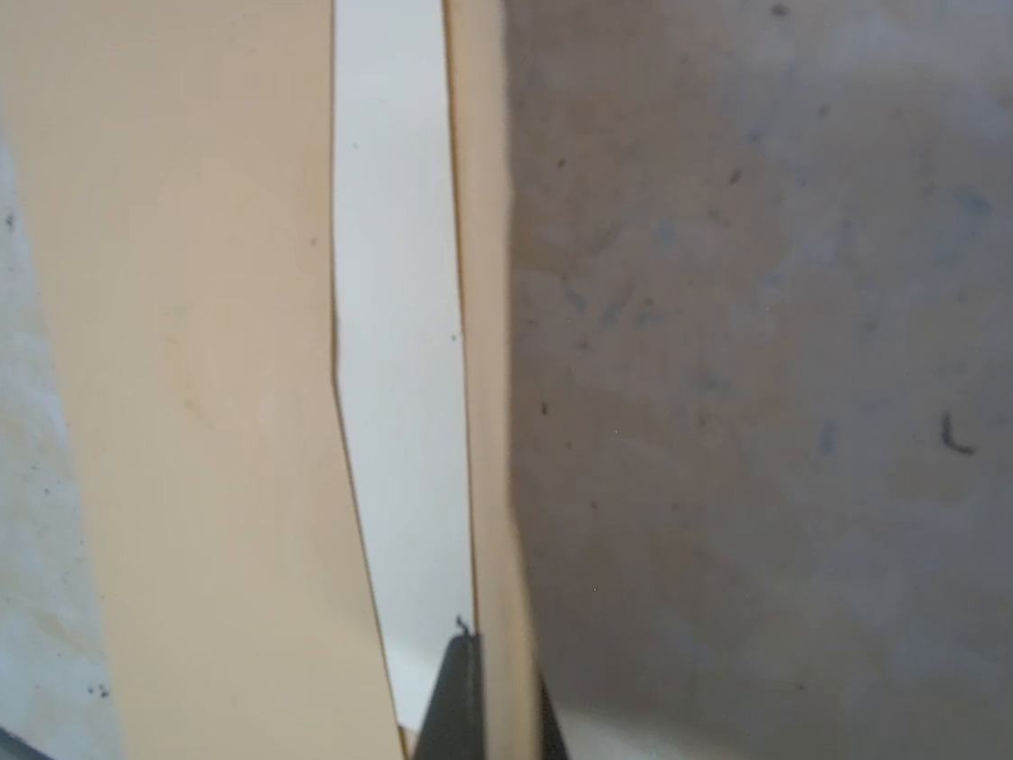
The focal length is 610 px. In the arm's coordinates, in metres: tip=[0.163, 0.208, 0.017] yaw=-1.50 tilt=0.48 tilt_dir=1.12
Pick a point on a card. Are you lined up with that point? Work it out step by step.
Card: at (398, 192)
Where the gripper would land: (514, 615)
Error right in the image ≈ -0.019 m
Error up in the image ≈ 0.065 m
Image right, in the arm's axes = (cos(yaw), sin(yaw)) = (cos(-1.50), sin(-1.50)) = (0.071, -0.997)
Image up, in the arm's axes = (-sin(yaw), cos(yaw)) = (0.997, 0.071)
Move = error right × image right + error up × image up = -0.019 × (0.071, -0.997) + 0.065 × (0.997, 0.071) = (0.063, 0.024) m
New position = tip + move = (0.163, 0.208) + (0.063, 0.024) = (0.226, 0.232) m
Distance to move = √(0.063² + 0.024²) = 0.067 m
Lined up (within 0.02 m)? 0.067 ≥ 0.02, so no
